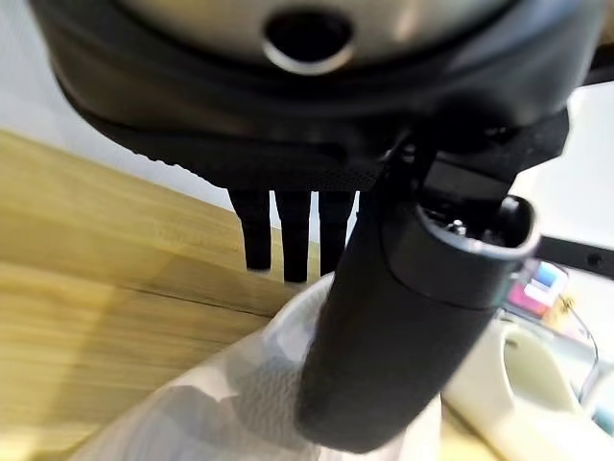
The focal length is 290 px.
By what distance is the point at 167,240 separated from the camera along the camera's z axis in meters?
0.200

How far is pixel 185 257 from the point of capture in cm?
20.6

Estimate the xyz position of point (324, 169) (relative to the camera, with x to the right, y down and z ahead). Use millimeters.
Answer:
(1, -16, 64)

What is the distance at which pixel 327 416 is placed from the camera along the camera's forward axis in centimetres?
8.1

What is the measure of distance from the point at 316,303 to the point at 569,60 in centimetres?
10.6

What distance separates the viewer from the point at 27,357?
0.328 feet

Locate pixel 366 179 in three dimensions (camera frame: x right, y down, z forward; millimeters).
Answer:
(10, -15, 69)

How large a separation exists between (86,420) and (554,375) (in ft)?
0.960

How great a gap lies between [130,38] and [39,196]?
0.190 metres

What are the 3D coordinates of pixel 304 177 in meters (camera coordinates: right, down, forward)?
(-0.004, -0.016, 0.071)

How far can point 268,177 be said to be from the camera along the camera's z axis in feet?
0.237

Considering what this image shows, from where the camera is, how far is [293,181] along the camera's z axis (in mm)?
74

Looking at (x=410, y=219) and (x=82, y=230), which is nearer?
(x=410, y=219)

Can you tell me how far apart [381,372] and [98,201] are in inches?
7.82

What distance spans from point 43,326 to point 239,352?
0.267 ft

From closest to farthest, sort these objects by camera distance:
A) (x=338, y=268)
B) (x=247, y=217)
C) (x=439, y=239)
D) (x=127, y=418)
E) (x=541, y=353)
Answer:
(x=439, y=239) < (x=338, y=268) < (x=127, y=418) < (x=247, y=217) < (x=541, y=353)

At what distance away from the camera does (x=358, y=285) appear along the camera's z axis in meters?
0.063

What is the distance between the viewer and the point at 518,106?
1.82 inches

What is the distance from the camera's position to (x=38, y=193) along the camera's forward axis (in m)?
0.168

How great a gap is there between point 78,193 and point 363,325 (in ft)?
0.654

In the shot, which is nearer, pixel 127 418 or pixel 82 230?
pixel 127 418

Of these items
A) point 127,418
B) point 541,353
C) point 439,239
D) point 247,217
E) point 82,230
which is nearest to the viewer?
point 439,239

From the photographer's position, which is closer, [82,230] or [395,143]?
[395,143]
